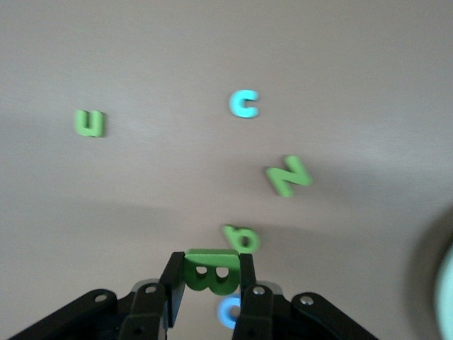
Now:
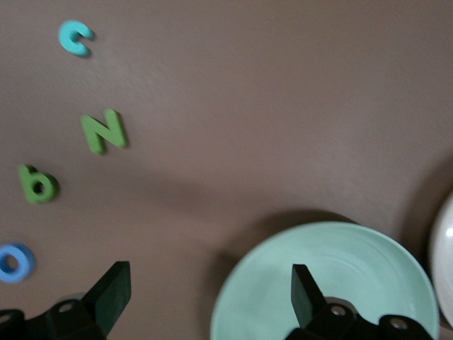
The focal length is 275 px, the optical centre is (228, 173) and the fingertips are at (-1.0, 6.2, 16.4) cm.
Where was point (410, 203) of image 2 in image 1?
out of view
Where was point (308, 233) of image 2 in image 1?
out of view
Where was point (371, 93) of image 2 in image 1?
out of view
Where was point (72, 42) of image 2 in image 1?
[243, 108]
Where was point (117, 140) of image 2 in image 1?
[303, 180]
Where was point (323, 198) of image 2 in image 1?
out of view
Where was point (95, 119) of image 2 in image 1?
[279, 168]
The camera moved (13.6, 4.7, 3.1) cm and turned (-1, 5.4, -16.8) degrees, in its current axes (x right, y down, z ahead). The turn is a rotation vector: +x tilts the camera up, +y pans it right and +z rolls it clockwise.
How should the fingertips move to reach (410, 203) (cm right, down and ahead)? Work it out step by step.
In image 1: out of view, so can't triangulate
Depth ≈ 25.2 cm
Right of the camera ≈ 16.9 cm
Down from the camera ≈ 2.8 cm
Offset = (right, down, depth) - fingertips = (16.9, 2.8, 25.2) - (-1.0, 6.2, 16.4) = (17.9, -3.4, 8.8) cm
Would closing now pinch that exact spot? no
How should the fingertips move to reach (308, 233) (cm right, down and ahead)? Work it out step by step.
In image 1: out of view, so can't triangulate
Depth ≈ 23.2 cm
Right of the camera = (x - centre x) × depth / focal length = (308 - 228) × 23.2 / 275 = 6.7 cm
Down from the camera = (y - centre y) × depth / focal length = (233 - 173) × 23.2 / 275 = 5.1 cm
Offset = (right, down, depth) - fingertips = (6.7, 5.1, 23.2) - (-1.0, 6.2, 16.4) = (7.7, -1.1, 6.8) cm
Would closing now pinch that exact spot? no
